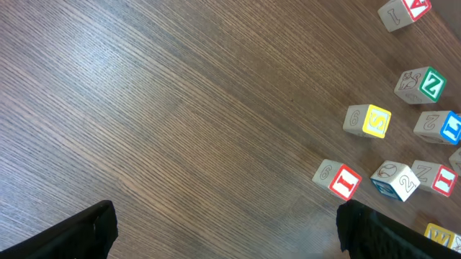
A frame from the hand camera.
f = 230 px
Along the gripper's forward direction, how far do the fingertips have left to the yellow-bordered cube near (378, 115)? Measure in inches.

Approx. 6.1 in.

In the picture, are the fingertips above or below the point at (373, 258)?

Above.

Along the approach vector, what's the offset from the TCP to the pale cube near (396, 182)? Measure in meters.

Approx. 0.131 m.

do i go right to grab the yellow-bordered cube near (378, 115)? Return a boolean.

True

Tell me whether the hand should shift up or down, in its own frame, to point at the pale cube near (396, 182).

Down.

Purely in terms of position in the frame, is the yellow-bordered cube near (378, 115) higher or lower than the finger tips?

Higher.

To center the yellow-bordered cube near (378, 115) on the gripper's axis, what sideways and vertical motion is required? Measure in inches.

Right: 6.1 in and down: 0.8 in.

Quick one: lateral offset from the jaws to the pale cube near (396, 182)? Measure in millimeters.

Right: 180 mm.

